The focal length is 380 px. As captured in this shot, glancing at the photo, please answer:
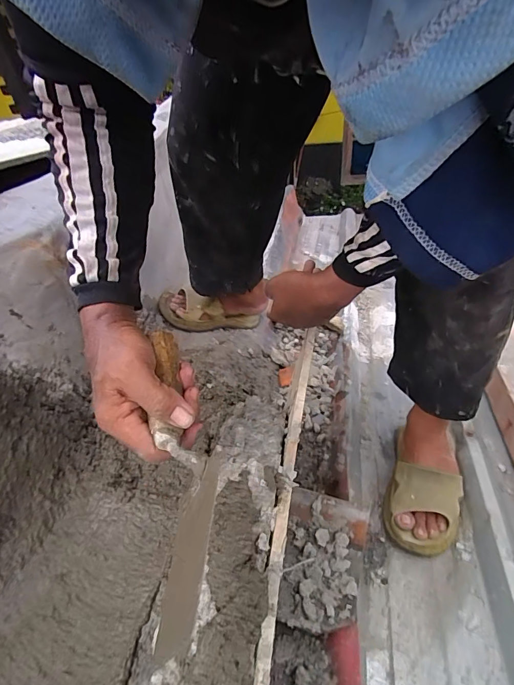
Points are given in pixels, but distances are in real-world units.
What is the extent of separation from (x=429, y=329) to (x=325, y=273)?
0.649ft

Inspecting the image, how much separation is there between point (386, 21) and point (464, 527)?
76.0 cm

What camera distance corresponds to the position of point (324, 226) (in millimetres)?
1899

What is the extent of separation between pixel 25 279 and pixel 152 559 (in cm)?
39.1

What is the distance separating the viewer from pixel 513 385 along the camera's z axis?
791 millimetres

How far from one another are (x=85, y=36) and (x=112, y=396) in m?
0.250

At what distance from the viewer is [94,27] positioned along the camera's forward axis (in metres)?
0.132

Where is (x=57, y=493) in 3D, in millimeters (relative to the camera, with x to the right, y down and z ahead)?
(-268, 203, 515)

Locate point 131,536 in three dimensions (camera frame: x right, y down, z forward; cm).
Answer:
(-15.9, 24.5, 48.5)

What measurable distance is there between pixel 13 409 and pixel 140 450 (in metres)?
0.242

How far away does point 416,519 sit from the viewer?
0.662 m

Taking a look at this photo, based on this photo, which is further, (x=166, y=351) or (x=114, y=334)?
(x=166, y=351)

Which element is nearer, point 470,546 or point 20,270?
point 20,270

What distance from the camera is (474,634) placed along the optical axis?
1.794 ft

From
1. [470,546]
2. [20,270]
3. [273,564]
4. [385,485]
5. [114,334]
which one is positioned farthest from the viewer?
[385,485]

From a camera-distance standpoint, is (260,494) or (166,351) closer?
(166,351)

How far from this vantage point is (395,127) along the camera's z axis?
13.0 cm

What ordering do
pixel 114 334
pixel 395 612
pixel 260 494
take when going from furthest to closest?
pixel 395 612 > pixel 260 494 > pixel 114 334

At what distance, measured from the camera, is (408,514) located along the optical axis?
2.166 feet

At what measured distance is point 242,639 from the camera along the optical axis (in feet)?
1.069

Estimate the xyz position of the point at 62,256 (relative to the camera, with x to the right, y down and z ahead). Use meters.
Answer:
(-0.295, -0.130, 0.585)

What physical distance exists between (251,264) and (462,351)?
0.436 meters

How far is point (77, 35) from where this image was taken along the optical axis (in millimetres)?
131
